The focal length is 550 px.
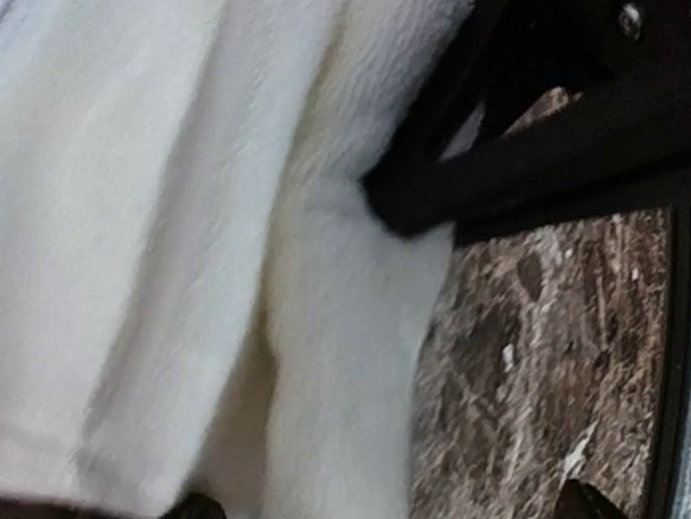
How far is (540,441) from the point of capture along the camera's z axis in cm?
17.8

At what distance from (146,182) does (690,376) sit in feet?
1.023

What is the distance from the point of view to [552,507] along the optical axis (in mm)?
184

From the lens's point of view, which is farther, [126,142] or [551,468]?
[551,468]

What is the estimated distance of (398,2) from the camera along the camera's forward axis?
0.096 meters

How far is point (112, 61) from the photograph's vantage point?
9.1cm

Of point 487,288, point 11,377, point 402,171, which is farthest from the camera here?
point 487,288

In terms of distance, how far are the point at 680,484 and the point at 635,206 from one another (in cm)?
26.2

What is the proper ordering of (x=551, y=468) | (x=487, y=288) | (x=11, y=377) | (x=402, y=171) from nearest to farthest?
(x=11, y=377)
(x=402, y=171)
(x=487, y=288)
(x=551, y=468)

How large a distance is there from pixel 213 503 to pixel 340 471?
0.028 m

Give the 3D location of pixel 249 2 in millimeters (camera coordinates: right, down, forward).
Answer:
(-20, -51, 100)

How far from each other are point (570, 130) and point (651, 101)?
0.050 ft

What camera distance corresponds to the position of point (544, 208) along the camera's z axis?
105mm

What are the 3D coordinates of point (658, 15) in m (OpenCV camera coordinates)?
(0.056, -0.043, 0.080)

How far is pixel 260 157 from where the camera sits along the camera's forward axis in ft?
0.316

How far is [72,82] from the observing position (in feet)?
0.283

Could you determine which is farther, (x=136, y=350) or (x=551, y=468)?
(x=551, y=468)

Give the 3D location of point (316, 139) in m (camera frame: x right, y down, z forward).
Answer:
(-0.005, -0.022, 0.098)

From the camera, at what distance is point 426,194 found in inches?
3.90

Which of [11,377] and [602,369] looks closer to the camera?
[11,377]

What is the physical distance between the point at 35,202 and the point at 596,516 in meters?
0.105

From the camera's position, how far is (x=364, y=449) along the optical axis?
0.283 ft

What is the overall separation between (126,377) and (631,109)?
0.097 meters
